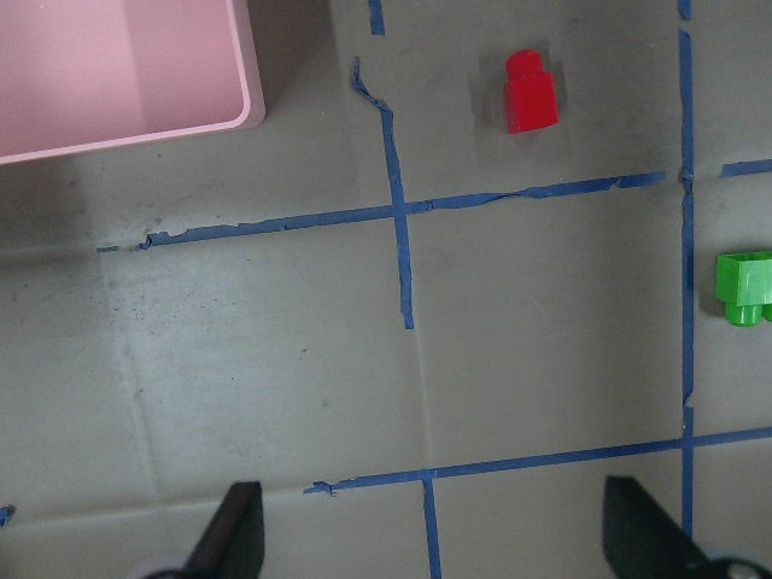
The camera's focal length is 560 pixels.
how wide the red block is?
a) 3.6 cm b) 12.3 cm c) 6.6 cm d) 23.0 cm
a
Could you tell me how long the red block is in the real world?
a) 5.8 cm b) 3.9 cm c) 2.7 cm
a
